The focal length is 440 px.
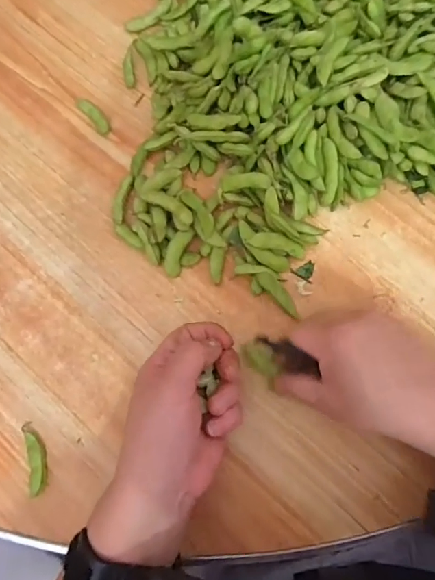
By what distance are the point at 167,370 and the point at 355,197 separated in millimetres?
221

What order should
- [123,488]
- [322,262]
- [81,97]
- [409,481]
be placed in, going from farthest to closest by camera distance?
1. [81,97]
2. [322,262]
3. [409,481]
4. [123,488]

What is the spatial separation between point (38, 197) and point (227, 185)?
0.180 meters

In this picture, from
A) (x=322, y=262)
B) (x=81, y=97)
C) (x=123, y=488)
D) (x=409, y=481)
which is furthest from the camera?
(x=81, y=97)

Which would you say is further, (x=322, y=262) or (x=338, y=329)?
(x=322, y=262)

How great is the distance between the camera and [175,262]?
1.222ft

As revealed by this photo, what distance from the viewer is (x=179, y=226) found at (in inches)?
14.42

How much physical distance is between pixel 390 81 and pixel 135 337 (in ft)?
1.050

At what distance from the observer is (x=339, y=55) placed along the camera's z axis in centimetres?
38.2

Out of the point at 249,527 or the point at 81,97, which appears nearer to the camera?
the point at 249,527

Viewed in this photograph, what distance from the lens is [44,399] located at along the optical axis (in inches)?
14.30

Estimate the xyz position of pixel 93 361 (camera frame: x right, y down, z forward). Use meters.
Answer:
(-0.102, 0.059, 0.366)

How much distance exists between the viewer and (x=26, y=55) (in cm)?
45.8

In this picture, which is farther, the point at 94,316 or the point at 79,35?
the point at 79,35

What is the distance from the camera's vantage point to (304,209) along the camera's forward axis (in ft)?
1.217

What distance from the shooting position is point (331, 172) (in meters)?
0.369

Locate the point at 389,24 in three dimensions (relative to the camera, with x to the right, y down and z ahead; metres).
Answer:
(0.167, -0.258, 0.411)

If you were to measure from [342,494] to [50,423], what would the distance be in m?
0.234

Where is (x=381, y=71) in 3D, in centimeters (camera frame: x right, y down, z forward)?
(14.2, -19.0, 37.0)

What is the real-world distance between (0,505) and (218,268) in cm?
24.9

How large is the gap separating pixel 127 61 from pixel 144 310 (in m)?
0.257

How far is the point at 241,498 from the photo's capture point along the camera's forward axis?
1.088ft

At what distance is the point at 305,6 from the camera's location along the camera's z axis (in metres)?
0.408
